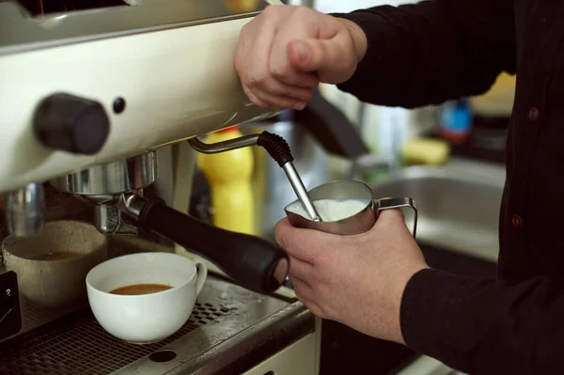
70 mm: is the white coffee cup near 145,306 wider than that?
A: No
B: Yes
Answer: B
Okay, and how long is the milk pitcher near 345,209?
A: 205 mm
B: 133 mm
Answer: B
